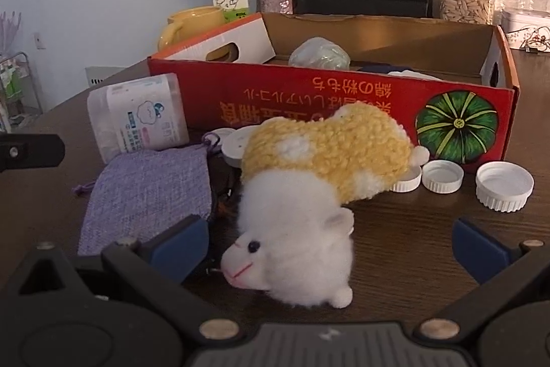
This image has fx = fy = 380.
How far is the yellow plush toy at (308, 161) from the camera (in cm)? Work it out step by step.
Actual size ≈ 9.9 cm
Edges: (242, 174), (410, 141)
Size in pixels = √((410 - 242)² + (174 - 141)²) = 171 px
Distance = focal length × actual size / size in pixels = 380 × 9.9 / 171 = 22.0 cm
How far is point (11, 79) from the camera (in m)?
1.185
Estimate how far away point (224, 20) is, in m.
0.561
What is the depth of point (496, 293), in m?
0.065
